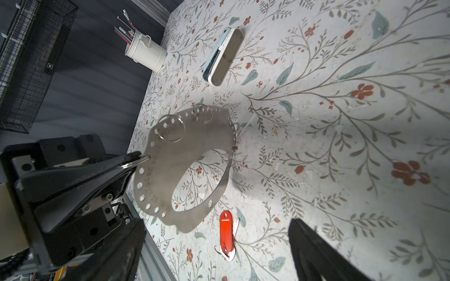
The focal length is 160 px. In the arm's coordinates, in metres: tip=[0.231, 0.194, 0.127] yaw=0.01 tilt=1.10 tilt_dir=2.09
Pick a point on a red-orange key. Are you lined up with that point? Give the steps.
Red-orange key: at (227, 247)
Going straight down, the gripper lands at: (290, 220)
Gap right in the picture ≈ -0.089 m
Gap up in the picture ≈ -0.032 m
Picture right, in the arm's axes = (cos(yaw), sin(yaw)) = (cos(0.01), sin(0.01)) = (1.000, 0.010)
Picture up, in the arm's axes = (-sin(yaw), cos(yaw)) = (-0.010, 1.000)
Move = gap right × picture right + gap up × picture up = -0.089 × (1.000, 0.010) + (-0.032) × (-0.010, 1.000) = (-0.089, -0.033) m
Goal = tip + move = (0.231, 0.194) + (-0.089, -0.033) = (0.142, 0.161) m
Distance to move = √((-0.089)² + (-0.033)²) = 0.095 m
Lined up (within 0.02 m)? 0.095 ≥ 0.02, so no
